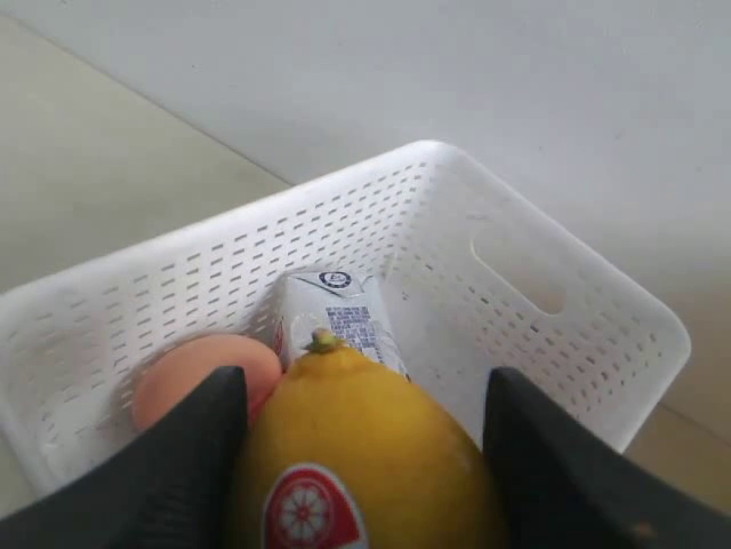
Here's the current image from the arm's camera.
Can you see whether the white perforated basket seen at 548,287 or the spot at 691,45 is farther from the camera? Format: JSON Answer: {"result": "white perforated basket seen at 548,287"}
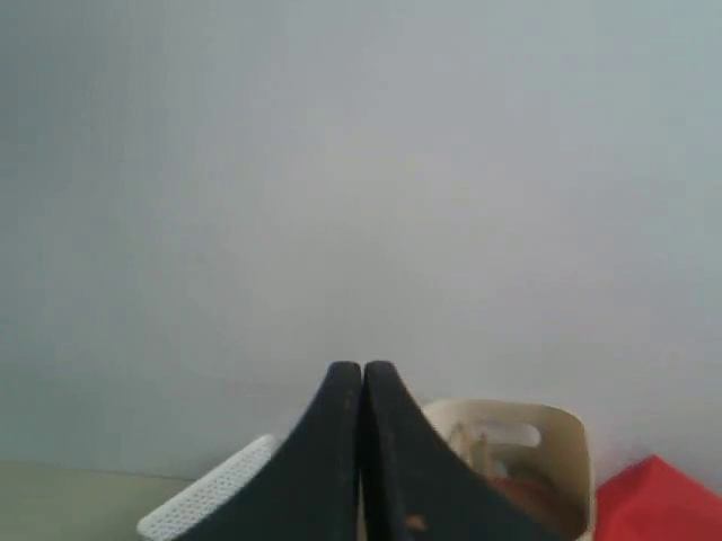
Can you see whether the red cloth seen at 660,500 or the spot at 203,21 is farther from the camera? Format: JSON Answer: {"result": "spot at 203,21"}
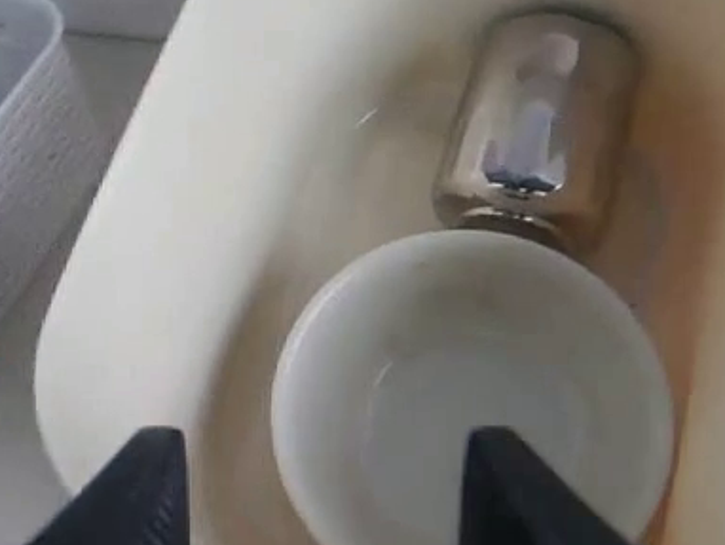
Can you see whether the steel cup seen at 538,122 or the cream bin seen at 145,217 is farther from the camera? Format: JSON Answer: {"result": "steel cup"}
